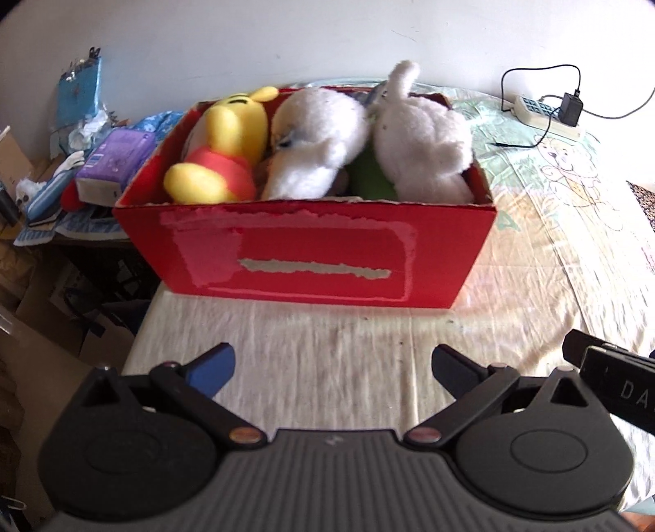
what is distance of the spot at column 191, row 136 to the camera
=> approx. 24.2 cm
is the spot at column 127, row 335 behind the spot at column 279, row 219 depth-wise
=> yep
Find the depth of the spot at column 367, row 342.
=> approx. 25.9 cm
